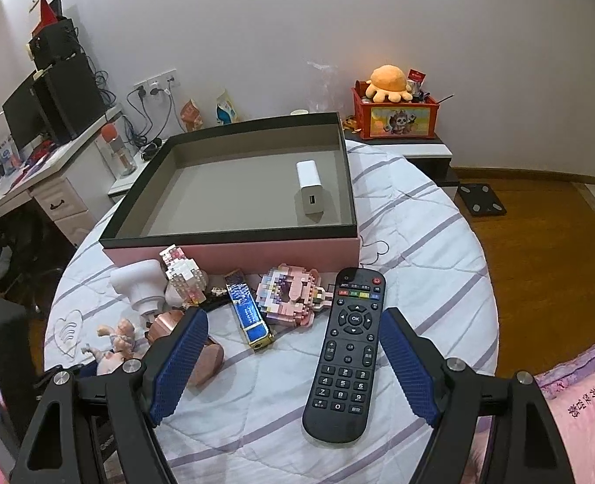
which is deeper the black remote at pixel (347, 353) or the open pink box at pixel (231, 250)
the open pink box
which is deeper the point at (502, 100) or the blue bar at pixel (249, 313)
the point at (502, 100)
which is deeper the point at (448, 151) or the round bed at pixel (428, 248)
the point at (448, 151)
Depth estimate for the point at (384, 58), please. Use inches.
36.2in
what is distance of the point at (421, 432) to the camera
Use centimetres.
14.5cm
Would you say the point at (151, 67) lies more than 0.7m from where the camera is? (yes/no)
yes
